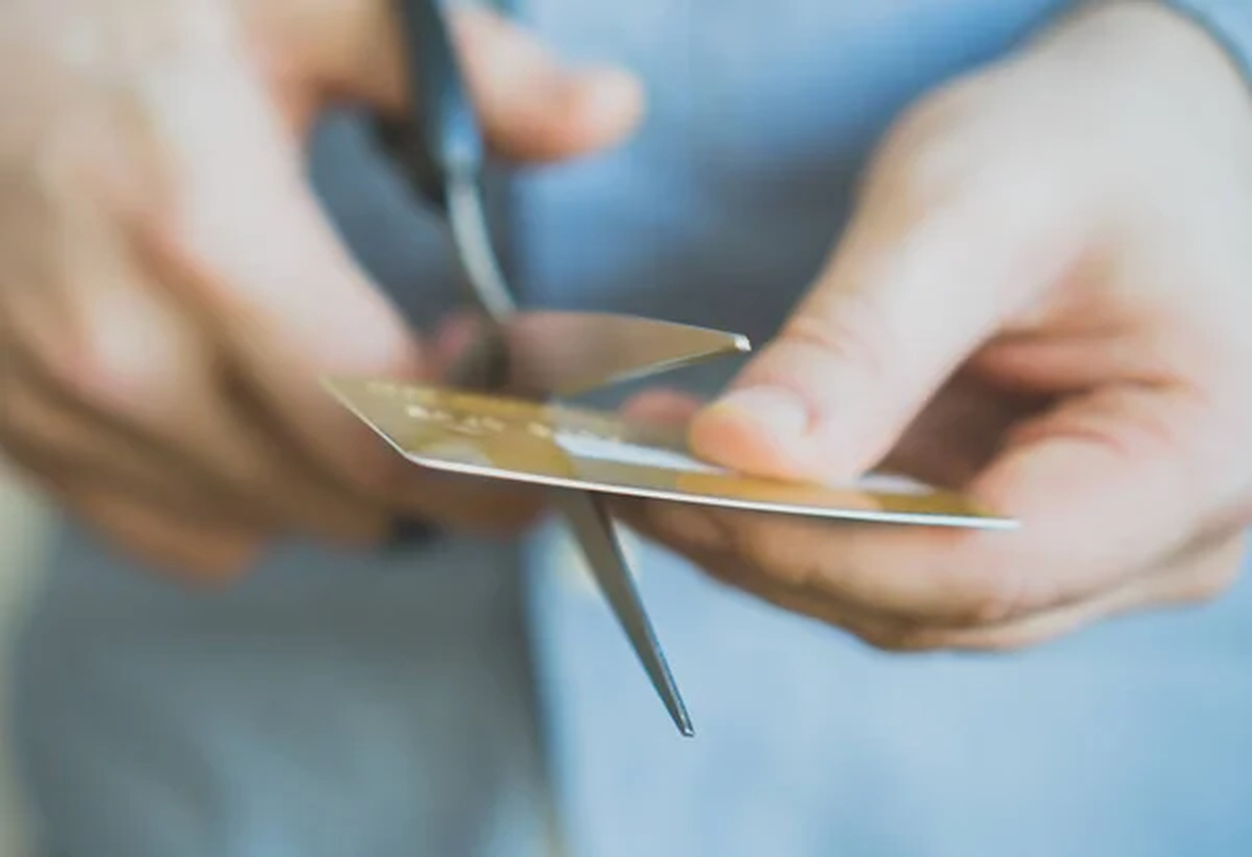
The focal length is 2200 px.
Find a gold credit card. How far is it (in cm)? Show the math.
Pixel: (618, 459)
Edges: (330, 390), (1013, 522)
Apparent size = sqrt((1013 - 330)**2 + (522 - 390)**2) = 696 px
Physical size ~ 8.2 cm
Distance from the camera = focal length * physical size / apparent size = 2200 * 8.2 / 696 = 25.9 cm
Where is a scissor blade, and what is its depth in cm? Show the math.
Pixel: (583, 351)
Edges: (455, 359), (748, 343)
Apparent size = sqrt((748 - 455)**2 + (359 - 343)**2) = 293 px
Physical size ~ 4.1 cm
Distance from the camera = focal length * physical size / apparent size = 2200 * 4.1 / 293 = 30.8 cm
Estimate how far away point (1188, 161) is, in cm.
31.0
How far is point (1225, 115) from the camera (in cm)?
31.6
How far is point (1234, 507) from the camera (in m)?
0.308
